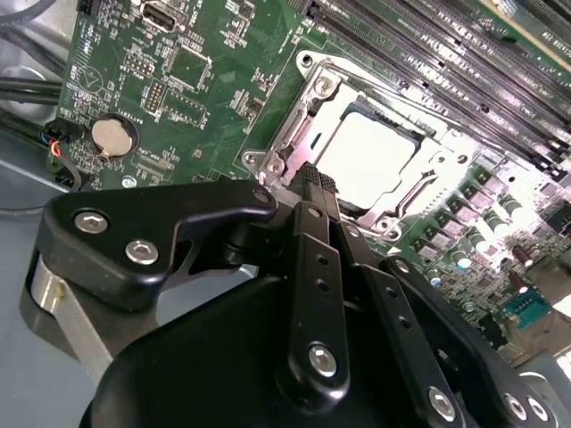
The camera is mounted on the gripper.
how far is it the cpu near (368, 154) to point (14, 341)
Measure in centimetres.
approx 16.5cm
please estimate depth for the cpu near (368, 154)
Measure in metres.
Close to 0.173m.
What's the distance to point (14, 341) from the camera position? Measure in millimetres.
The camera is 128mm from point (14, 341).
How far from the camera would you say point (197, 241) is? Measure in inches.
About 3.7in from the camera.
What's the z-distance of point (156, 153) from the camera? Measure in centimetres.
I'd estimate 18.6cm.
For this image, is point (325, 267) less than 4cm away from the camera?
No.
